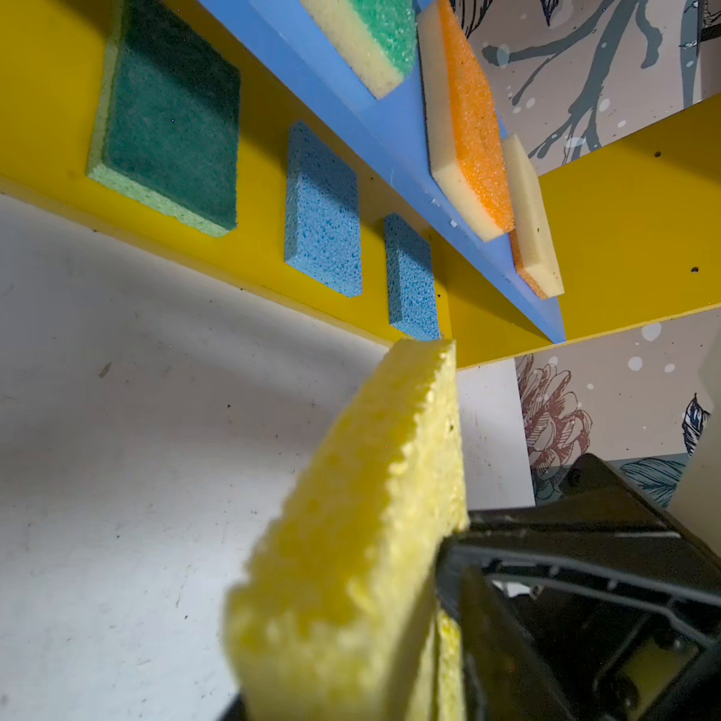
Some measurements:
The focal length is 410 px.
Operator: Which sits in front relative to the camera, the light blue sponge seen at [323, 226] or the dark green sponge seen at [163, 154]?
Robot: dark green sponge
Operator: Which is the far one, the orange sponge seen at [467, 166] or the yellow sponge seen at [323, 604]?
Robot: orange sponge
